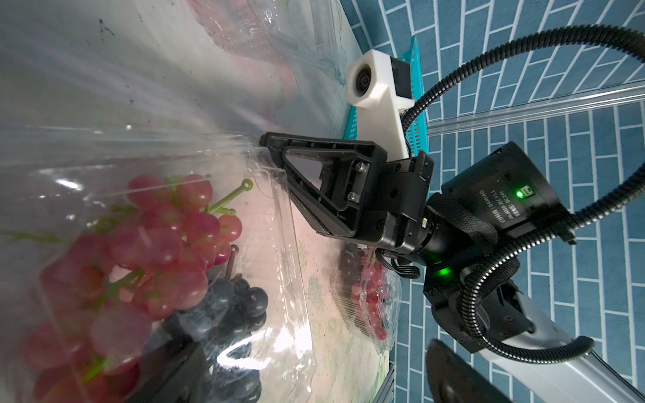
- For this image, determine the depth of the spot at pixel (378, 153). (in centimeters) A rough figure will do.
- approx. 14 cm
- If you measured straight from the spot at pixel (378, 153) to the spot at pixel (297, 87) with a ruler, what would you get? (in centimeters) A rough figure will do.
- approx. 17 cm
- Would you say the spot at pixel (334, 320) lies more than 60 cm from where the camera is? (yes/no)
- no
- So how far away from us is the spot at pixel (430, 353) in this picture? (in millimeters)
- approx. 87 mm
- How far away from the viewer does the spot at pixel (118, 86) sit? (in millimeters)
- approx. 124 mm
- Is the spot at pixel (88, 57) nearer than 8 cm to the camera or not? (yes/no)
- no
